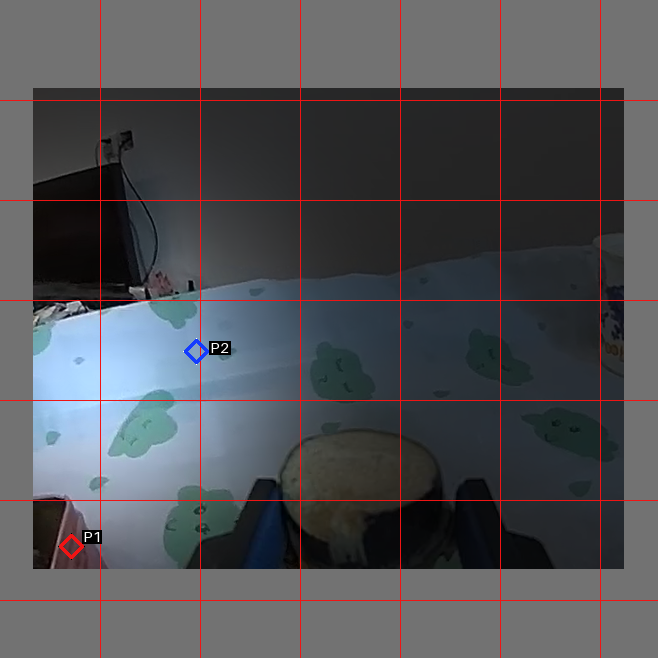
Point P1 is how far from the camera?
roughly 0.182m
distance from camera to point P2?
roughly 0.387m
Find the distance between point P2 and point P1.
roughly 0.217m
